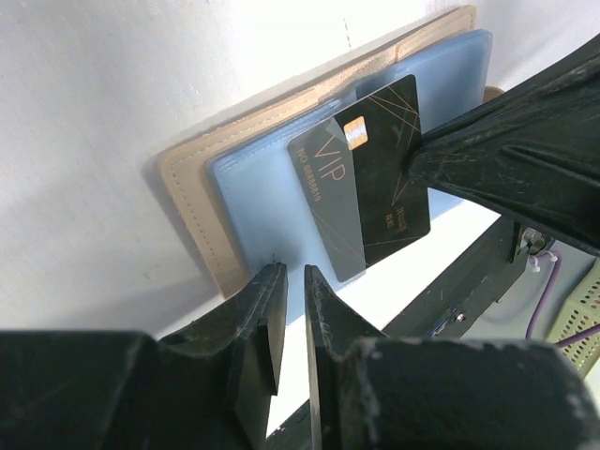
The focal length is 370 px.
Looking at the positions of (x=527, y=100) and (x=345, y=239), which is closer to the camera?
(x=527, y=100)

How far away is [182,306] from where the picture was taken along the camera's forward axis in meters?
0.139

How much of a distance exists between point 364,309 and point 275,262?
0.338 feet

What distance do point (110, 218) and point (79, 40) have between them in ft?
0.157

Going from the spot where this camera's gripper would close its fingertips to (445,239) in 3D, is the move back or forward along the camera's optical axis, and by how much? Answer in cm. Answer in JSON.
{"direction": "forward", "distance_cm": 10.8}

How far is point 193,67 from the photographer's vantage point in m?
0.106

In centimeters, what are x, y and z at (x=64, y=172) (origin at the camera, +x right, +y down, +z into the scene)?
(-6.4, -1.5, 9.7)

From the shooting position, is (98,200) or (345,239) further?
(345,239)

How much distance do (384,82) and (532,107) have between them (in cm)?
5.3

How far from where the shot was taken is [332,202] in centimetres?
14.8

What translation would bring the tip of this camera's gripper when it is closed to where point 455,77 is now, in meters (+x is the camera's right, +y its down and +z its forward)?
(0.072, -0.084, 0.013)

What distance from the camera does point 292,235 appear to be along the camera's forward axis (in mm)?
147

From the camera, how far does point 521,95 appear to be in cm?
13.2

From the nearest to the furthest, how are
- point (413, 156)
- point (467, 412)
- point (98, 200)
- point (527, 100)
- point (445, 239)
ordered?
point (467, 412), point (98, 200), point (527, 100), point (413, 156), point (445, 239)

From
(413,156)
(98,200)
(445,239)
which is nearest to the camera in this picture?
(98,200)

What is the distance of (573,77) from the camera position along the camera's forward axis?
4.70 inches

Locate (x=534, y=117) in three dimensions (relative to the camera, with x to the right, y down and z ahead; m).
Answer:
(0.078, -0.038, 0.123)

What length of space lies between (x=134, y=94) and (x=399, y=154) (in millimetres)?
98

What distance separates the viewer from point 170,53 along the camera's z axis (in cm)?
10.1

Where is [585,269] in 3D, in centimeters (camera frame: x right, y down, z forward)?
(50.8, 7.4, 65.4)

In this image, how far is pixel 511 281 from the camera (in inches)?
15.61

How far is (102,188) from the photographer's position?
4.11 inches

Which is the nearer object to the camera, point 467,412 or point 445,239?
point 467,412

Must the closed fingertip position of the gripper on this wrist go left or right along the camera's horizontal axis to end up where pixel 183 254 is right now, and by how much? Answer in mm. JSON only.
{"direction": "left", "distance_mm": 38}

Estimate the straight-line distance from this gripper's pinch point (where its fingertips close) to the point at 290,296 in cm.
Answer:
2.3

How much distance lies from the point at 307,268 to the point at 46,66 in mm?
91

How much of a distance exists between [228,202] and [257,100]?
0.036 m
